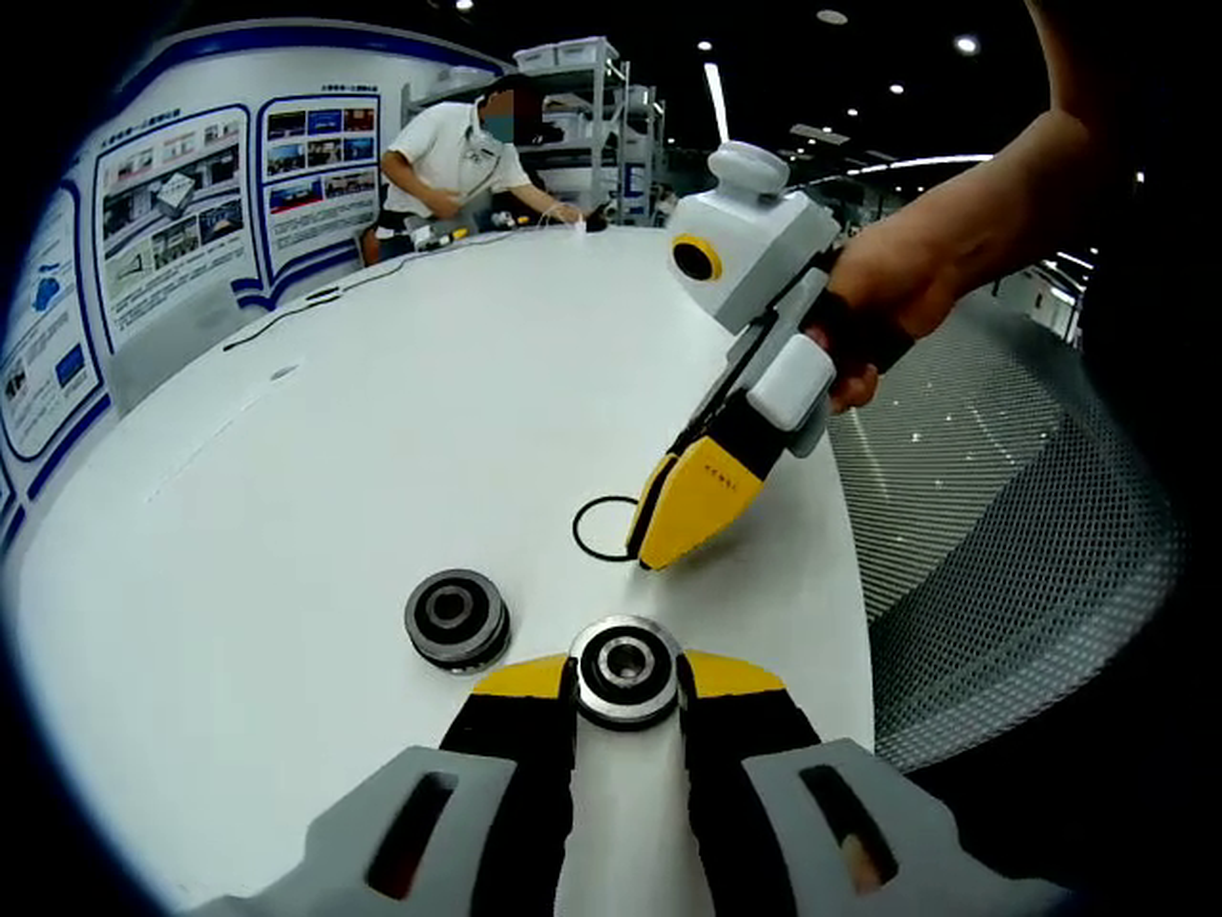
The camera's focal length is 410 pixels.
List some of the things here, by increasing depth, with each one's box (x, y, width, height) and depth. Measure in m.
1. white storage bin: [544, 111, 46, 30], 1.766 m
2. white storage bin: [540, 166, 77, 44], 2.076 m
3. white storage bin: [624, 132, 25, 28], 2.530 m
4. metal storage shelf: [622, 86, 44, 139], 2.567 m

